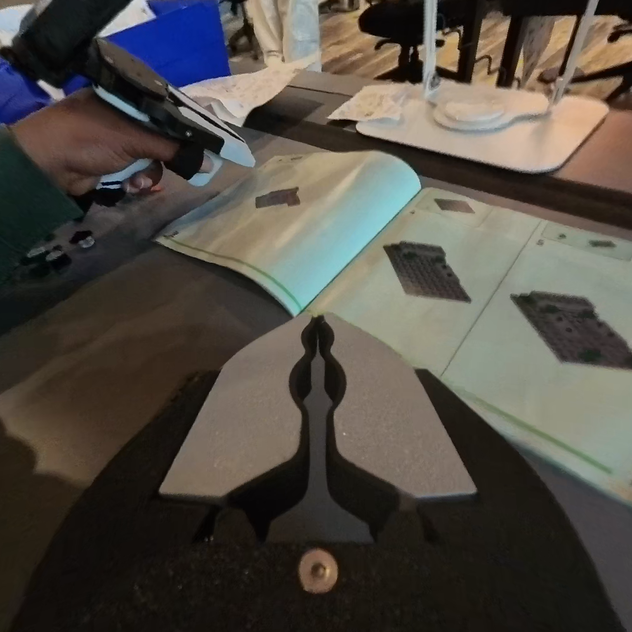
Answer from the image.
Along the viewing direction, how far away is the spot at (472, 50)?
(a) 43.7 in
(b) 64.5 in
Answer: (b)
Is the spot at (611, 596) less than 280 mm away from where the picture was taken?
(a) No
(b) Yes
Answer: (b)
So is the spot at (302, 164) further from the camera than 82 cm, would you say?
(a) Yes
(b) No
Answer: (b)
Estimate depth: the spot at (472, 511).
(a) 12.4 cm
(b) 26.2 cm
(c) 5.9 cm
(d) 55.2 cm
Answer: (c)
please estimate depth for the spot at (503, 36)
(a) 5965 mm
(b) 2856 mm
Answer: (b)
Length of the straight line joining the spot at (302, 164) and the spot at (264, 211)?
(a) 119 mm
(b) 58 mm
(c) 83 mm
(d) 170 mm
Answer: (c)
